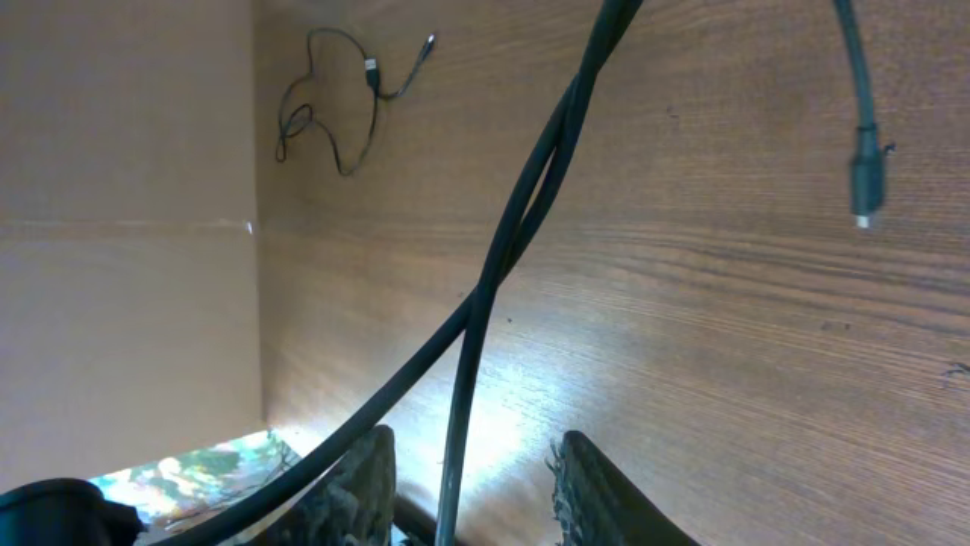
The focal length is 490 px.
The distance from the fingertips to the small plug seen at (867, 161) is 26.7cm.
